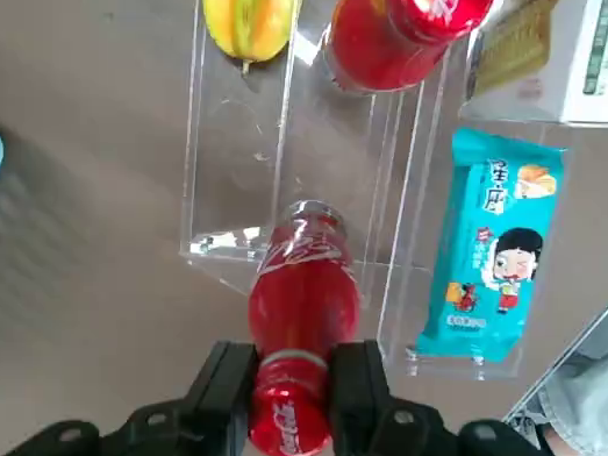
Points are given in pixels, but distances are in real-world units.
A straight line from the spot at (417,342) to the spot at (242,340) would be 0.227 m long.
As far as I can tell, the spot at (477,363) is 0.249 m from the camera.
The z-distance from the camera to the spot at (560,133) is 0.391 m.
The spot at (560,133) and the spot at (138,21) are 0.372 m apart.
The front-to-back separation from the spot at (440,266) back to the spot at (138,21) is 0.126 m.
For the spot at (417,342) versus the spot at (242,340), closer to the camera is the spot at (417,342).
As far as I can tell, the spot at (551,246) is 0.417 m from the camera.
